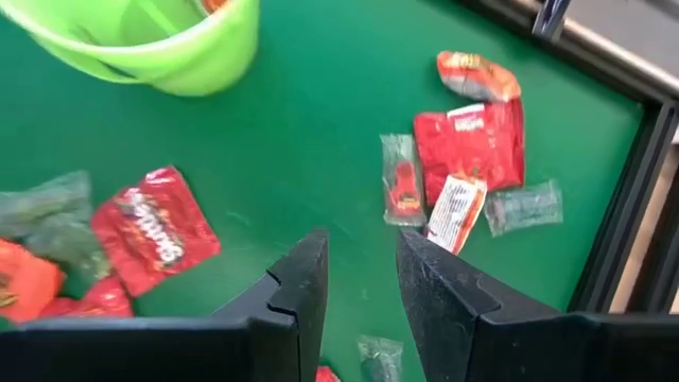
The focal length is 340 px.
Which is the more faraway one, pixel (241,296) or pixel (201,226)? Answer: pixel (201,226)
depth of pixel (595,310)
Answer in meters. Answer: about 0.299 m
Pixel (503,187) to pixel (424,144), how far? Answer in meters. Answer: about 0.081 m
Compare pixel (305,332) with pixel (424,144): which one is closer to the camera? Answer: pixel (305,332)
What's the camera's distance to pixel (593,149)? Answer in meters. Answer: about 0.318 m
